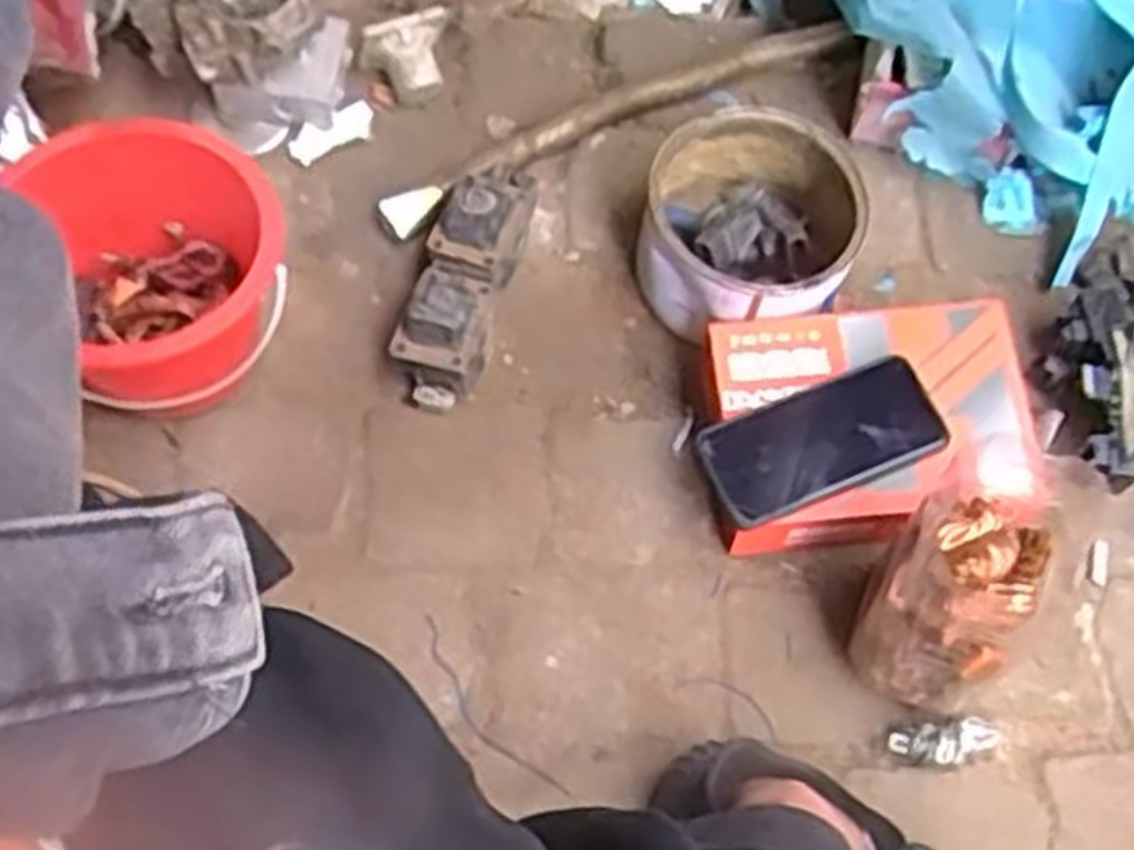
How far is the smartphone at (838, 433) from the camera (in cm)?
81.3
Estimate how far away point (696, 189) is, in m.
0.835
